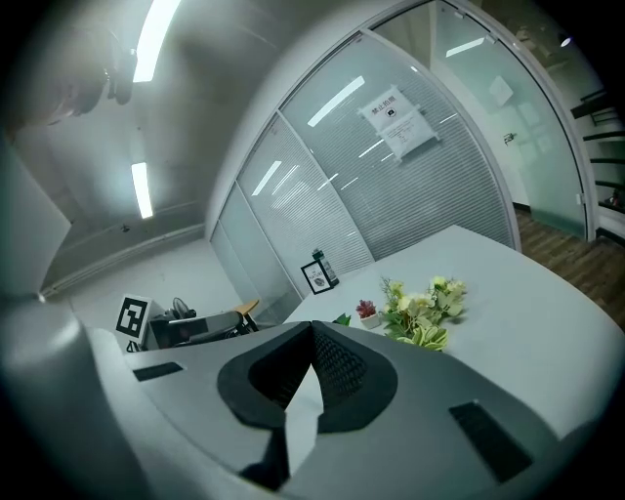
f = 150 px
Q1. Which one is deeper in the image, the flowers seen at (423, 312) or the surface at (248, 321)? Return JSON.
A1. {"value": "surface at (248, 321)"}

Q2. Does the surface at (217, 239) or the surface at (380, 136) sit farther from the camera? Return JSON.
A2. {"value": "surface at (217, 239)"}

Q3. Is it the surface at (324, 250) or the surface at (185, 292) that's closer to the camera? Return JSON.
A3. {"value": "surface at (324, 250)"}

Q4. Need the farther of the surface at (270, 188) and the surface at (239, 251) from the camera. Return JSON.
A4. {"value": "surface at (239, 251)"}

